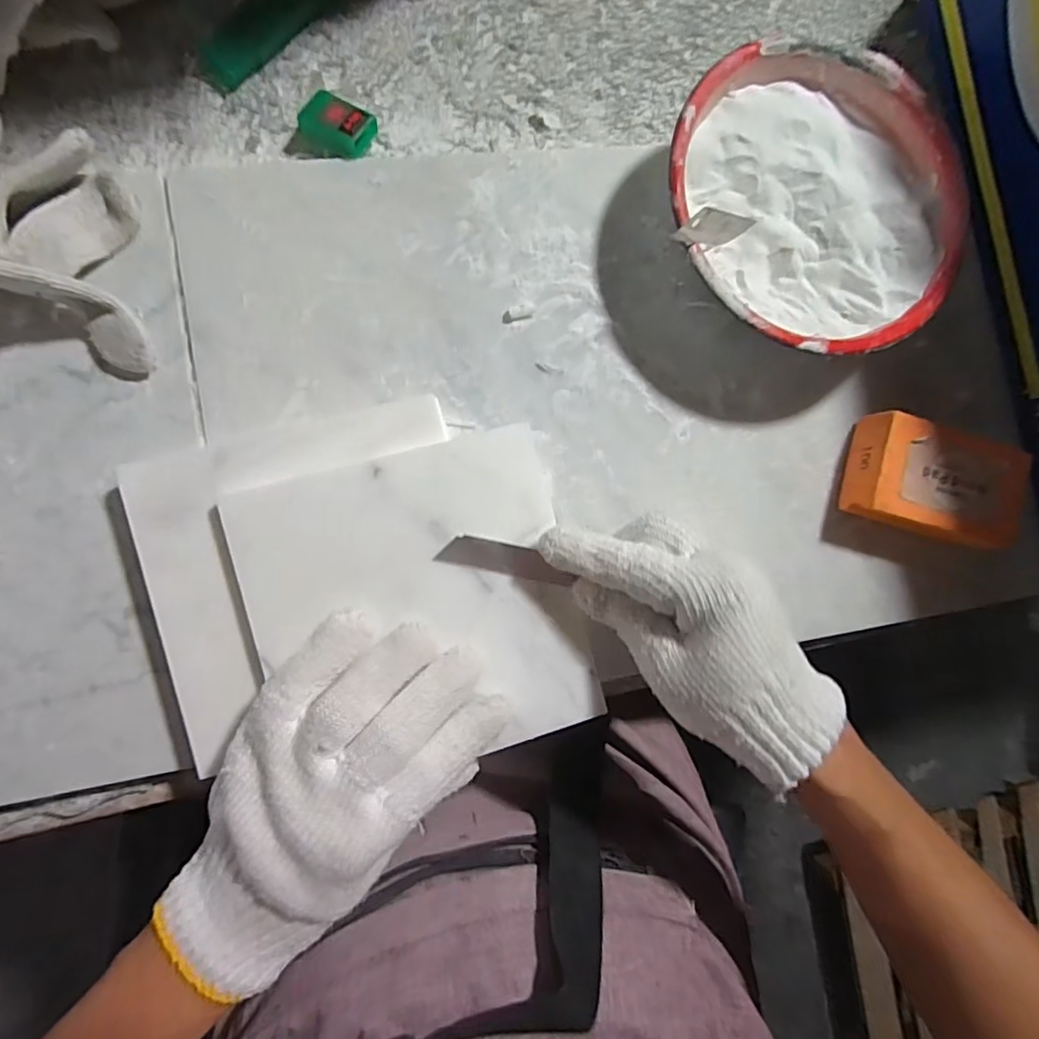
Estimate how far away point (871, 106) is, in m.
0.292
